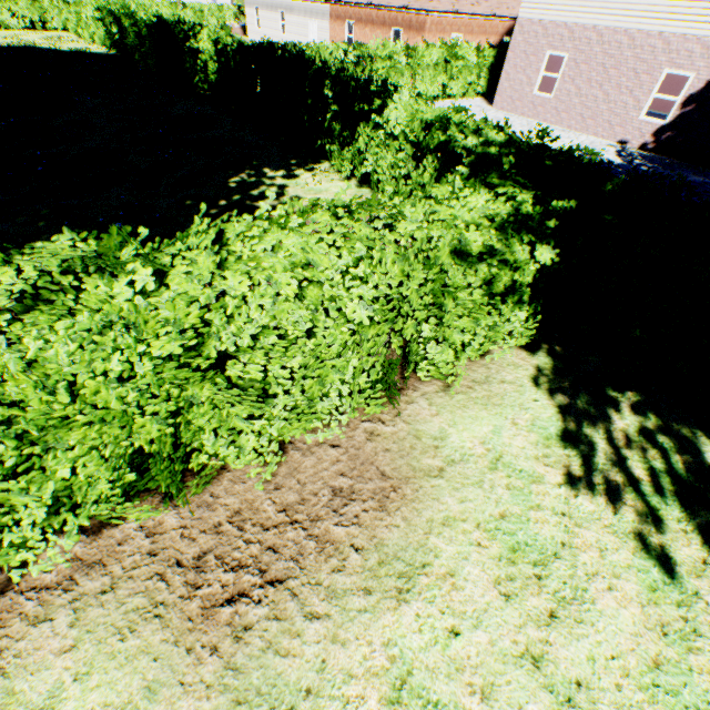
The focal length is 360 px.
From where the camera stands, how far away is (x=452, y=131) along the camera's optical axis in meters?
6.46

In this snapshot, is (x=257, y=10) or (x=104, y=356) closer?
(x=104, y=356)

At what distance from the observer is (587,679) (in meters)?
2.81

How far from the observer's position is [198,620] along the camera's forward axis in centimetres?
291

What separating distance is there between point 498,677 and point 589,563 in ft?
4.59

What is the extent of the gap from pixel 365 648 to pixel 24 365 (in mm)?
3159

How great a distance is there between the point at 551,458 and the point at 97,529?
4850 mm

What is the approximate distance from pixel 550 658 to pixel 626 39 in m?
20.5

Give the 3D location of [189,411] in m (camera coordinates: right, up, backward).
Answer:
(-1.34, -0.45, -2.88)

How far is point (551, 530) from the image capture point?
3609 millimetres

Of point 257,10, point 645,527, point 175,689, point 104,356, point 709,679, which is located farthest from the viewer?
point 257,10

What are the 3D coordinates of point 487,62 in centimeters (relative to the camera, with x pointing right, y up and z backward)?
(732, 1615, -1961)

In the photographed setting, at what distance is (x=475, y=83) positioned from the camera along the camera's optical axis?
66.8 feet

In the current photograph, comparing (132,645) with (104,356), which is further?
(132,645)

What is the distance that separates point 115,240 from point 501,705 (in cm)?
465

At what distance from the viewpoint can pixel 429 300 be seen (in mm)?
3531

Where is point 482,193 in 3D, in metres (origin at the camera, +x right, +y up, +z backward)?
(1.60, 2.03, -4.47)

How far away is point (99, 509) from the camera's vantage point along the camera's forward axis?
2.82 metres

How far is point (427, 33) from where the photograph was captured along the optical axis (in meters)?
20.4

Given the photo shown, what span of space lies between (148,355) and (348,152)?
9335 millimetres

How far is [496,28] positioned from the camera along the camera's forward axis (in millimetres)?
22859

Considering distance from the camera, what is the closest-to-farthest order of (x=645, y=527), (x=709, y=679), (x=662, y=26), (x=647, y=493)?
(x=709, y=679)
(x=645, y=527)
(x=647, y=493)
(x=662, y=26)

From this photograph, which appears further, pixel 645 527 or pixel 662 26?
pixel 662 26
